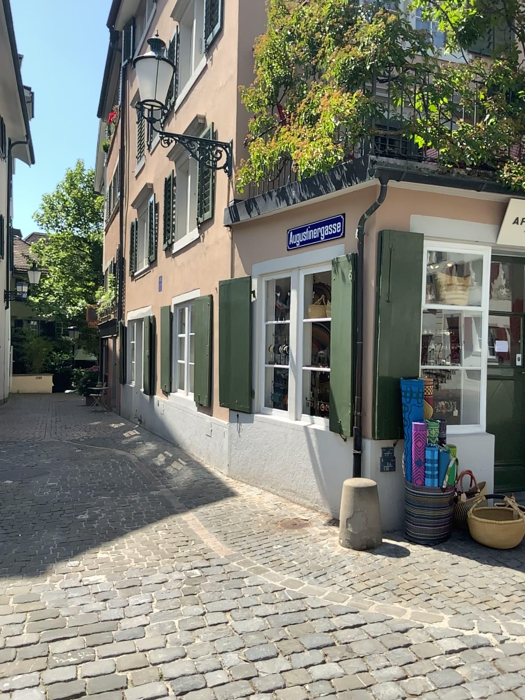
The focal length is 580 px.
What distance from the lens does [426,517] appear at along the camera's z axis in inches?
178

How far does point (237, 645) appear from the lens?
303 centimetres

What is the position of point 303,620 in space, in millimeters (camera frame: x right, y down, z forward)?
(223, 1524, 3268)

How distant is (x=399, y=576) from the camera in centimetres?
385

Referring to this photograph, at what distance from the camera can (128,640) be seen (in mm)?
3109

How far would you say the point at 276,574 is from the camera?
3.88 m

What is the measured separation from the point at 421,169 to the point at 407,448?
2.27 metres

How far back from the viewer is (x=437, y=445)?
4.51 m

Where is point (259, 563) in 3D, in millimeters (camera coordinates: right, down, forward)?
(-27, 1495, 4059)

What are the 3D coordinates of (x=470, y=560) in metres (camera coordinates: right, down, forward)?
(1.46, 1.50, 4.13)

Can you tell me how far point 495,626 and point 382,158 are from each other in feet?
11.4

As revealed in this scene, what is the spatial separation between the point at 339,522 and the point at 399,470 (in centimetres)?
72

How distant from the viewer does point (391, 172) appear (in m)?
4.80

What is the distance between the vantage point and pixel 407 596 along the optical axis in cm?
357

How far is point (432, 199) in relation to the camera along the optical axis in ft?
15.9

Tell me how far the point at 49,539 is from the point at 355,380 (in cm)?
277

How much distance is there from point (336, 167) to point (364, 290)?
1.10 m
